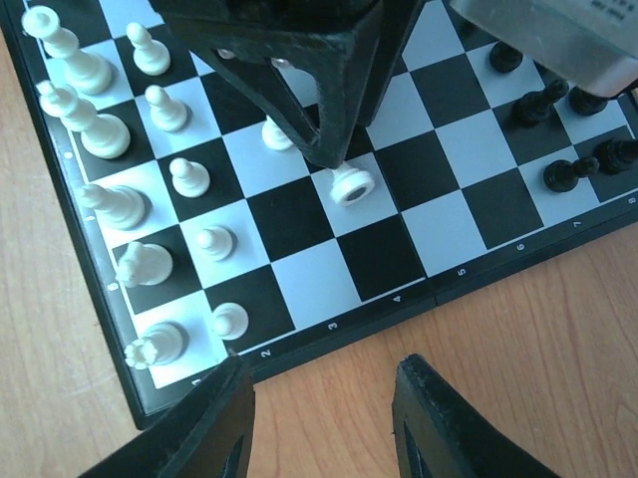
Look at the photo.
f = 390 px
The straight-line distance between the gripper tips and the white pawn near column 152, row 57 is 16.0 centimetres.
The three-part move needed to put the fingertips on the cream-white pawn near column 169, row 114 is 6.9 centimetres left, 4.7 centimetres up and 10.5 centimetres forward.
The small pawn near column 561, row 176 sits 15.6 centimetres from the gripper's fingertips.
